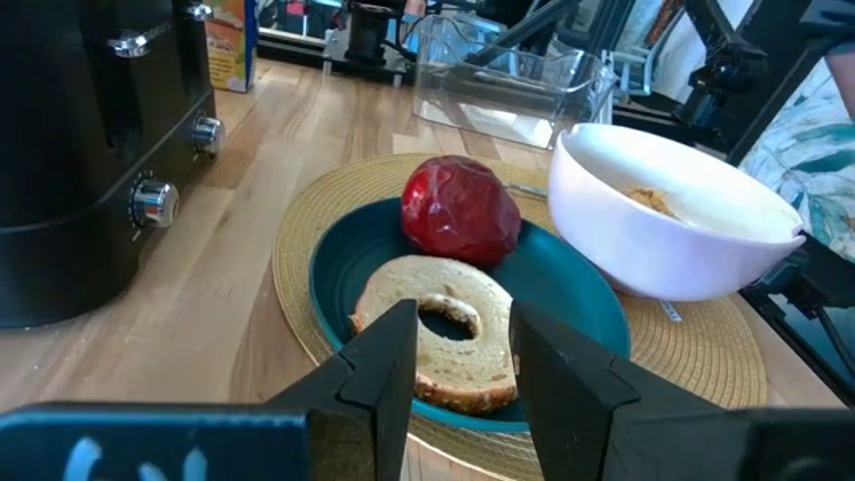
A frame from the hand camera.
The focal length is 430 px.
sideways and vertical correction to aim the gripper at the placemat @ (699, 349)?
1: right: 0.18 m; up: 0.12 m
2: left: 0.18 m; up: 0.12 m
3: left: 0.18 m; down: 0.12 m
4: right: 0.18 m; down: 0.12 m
4
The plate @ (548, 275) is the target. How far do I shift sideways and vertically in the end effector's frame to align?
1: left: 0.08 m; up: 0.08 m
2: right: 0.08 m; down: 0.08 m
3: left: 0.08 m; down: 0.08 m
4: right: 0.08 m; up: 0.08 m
2
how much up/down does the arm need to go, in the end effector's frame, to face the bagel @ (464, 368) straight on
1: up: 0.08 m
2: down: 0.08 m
2
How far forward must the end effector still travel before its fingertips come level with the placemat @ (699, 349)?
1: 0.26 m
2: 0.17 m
2
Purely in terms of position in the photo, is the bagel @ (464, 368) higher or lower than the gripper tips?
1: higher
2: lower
2
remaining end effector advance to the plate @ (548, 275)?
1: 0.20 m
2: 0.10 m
1
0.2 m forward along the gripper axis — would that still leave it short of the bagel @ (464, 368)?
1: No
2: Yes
1
